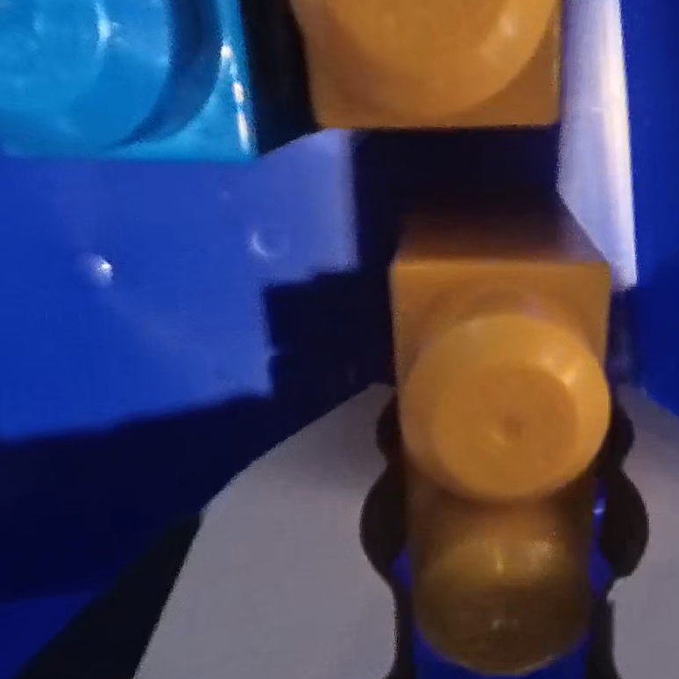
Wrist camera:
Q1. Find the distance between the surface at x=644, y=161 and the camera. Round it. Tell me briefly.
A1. I'd say 15 cm.

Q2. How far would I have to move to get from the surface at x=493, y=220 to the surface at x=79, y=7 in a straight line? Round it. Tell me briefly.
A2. Just about 7 cm.

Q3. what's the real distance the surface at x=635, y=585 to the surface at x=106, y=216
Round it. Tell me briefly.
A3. Roughly 15 cm.

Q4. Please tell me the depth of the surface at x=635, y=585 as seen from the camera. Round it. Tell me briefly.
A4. 7 cm from the camera.

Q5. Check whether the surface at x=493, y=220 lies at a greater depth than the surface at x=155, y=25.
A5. yes

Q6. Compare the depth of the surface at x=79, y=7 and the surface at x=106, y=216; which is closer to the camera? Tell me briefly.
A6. It's the surface at x=79, y=7.

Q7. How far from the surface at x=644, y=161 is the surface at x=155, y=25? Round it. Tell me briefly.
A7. approx 11 cm

